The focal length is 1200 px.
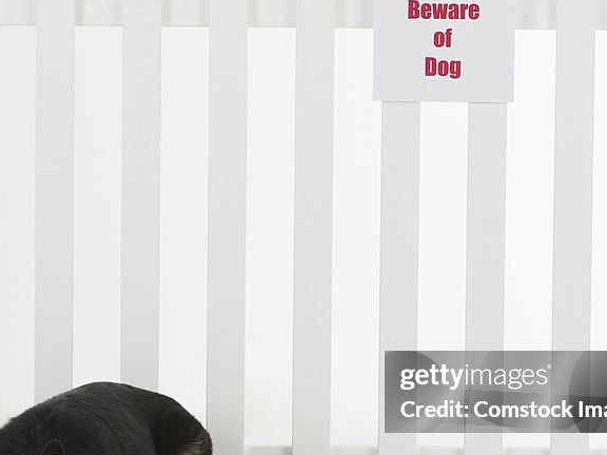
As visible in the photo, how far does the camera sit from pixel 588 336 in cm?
407

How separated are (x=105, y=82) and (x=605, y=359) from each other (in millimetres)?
2876

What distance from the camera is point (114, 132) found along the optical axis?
19.2 ft

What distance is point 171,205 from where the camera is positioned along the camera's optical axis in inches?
227

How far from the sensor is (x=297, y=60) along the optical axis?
4.08 m

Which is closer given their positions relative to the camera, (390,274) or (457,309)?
(390,274)

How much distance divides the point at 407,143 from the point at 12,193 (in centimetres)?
238

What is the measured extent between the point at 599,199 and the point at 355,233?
4.07 ft

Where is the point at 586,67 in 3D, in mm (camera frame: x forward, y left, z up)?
(4054, -946, 533)

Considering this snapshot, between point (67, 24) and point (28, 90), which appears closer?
point (67, 24)

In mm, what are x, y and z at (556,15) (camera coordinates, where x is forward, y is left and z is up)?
(4071, -850, 711)

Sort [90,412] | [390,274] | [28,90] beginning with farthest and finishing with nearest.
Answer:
[28,90], [390,274], [90,412]

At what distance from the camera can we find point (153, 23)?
409 cm

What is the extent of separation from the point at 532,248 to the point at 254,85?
157 centimetres

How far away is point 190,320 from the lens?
5.72 m

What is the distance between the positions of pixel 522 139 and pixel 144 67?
8.45ft

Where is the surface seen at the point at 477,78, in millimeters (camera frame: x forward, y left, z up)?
(4089, -589, 503)

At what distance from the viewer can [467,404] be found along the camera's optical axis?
4.08 meters

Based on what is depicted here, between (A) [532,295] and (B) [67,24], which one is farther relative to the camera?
(A) [532,295]

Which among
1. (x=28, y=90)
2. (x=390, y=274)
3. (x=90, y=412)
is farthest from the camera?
(x=28, y=90)

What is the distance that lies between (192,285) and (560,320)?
2.28 meters

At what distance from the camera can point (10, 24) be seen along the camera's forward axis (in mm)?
4127

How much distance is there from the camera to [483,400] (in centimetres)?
409
